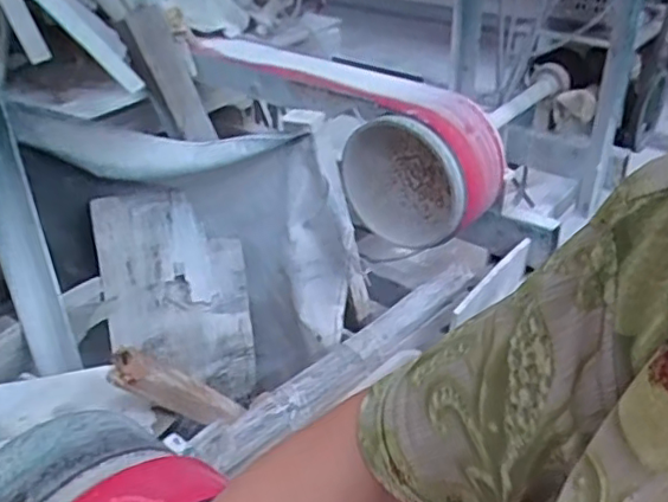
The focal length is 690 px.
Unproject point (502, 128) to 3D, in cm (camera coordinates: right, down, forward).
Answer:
(40.0, -29.0, 164.4)

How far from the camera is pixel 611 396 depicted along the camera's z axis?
237 mm

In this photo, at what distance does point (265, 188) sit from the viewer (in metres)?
1.361

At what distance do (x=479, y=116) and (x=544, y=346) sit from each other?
1.190 metres

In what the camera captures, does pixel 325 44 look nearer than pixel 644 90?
No

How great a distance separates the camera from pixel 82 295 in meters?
1.105

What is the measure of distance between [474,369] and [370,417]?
7.8 cm

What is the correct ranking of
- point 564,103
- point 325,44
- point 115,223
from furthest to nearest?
point 325,44 → point 564,103 → point 115,223

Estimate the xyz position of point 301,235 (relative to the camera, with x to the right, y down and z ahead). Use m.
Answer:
(-0.066, -0.032, 1.405)

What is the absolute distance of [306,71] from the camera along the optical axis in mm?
1302

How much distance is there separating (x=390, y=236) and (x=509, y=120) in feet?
1.609

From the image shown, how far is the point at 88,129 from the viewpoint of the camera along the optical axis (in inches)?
51.16

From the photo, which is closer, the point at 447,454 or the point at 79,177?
the point at 447,454

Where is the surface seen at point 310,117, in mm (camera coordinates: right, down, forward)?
(-43, -248, 1293)

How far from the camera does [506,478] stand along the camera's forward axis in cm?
28.1

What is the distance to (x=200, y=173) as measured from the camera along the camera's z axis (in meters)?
1.351

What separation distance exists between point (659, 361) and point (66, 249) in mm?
1385

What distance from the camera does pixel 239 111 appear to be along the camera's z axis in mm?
1927

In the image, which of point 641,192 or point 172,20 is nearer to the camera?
point 641,192

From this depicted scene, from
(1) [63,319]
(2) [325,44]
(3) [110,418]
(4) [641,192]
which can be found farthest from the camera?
(2) [325,44]

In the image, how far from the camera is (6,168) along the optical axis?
87.0 cm

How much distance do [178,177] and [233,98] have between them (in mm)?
530

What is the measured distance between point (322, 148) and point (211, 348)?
523 millimetres
